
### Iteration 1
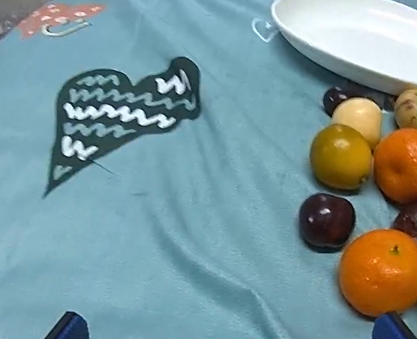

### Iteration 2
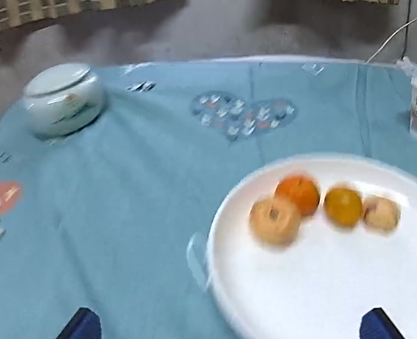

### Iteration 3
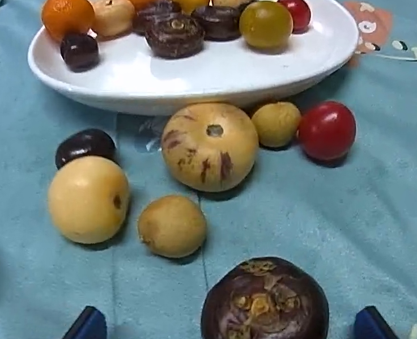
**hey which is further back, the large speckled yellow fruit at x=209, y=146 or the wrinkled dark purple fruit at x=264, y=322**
The large speckled yellow fruit

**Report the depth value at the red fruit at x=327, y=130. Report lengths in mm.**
165 millimetres

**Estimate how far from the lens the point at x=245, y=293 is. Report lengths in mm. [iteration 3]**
108 millimetres

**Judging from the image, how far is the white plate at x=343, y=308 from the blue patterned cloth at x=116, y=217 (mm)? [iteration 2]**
240 millimetres

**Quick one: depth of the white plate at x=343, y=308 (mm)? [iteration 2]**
252 millimetres

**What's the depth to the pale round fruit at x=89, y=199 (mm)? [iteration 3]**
137 millimetres

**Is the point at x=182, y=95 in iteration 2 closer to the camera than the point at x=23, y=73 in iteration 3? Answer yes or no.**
No

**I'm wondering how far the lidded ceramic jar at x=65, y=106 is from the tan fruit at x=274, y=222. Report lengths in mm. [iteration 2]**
356 millimetres

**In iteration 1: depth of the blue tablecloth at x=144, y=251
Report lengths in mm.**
181 millimetres

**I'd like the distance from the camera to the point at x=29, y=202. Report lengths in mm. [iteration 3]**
170 millimetres

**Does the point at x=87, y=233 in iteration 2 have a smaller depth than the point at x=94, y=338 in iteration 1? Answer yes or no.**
No

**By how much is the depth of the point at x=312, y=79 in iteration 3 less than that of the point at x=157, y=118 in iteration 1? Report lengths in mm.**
83 millimetres

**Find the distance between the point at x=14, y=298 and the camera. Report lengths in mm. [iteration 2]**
276 millimetres

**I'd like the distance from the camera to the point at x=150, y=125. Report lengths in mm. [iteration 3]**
208 millimetres

